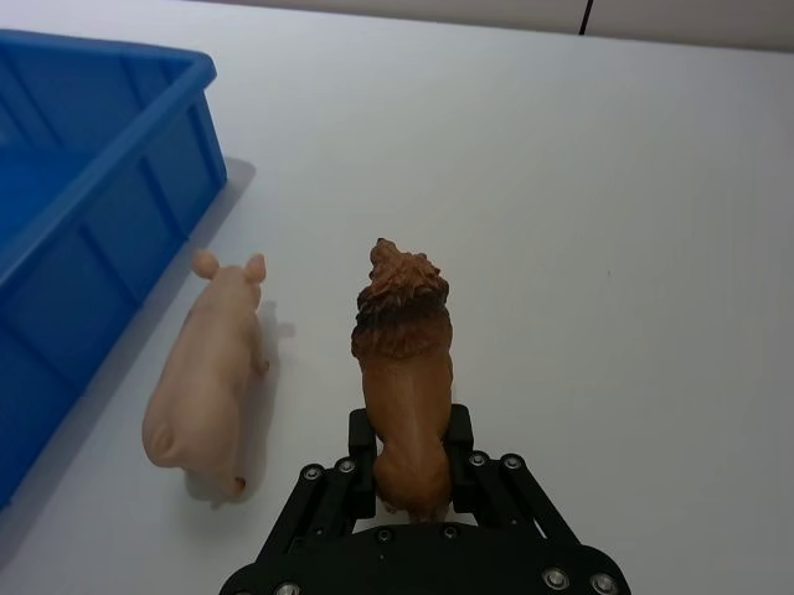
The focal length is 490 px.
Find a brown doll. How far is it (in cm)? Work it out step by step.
Position in the image: (400, 360)
Edges: (401, 251), (401, 510)
Size in pixels = 510 - 251 = 259 px
Real size ~ 8.0 cm
Depth = focal length * real size / size in pixels = 490 * 8.0 / 259 = 15.1 cm
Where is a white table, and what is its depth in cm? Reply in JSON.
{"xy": [620, 186], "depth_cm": 29.7}
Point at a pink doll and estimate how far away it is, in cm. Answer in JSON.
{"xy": [206, 384], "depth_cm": 15.9}
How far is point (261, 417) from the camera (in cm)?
20.4
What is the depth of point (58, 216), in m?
0.18
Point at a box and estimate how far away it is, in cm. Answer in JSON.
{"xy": [124, 212], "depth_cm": 21.3}
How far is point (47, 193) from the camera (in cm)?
29.3
